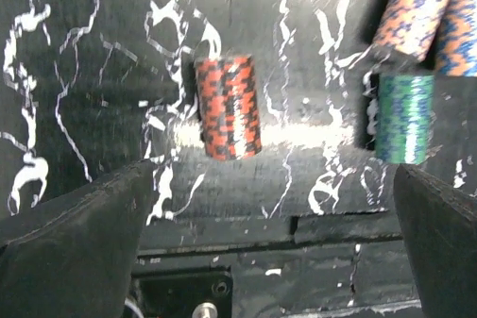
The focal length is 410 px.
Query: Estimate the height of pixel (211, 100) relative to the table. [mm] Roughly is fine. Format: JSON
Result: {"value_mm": 35}
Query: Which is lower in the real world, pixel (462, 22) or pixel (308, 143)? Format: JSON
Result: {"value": "pixel (308, 143)"}
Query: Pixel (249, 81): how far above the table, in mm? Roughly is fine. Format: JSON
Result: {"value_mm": 36}
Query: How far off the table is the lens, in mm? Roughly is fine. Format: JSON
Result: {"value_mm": 298}
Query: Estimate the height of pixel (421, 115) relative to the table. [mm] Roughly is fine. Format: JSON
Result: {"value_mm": 40}
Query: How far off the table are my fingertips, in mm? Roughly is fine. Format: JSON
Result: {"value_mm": 160}
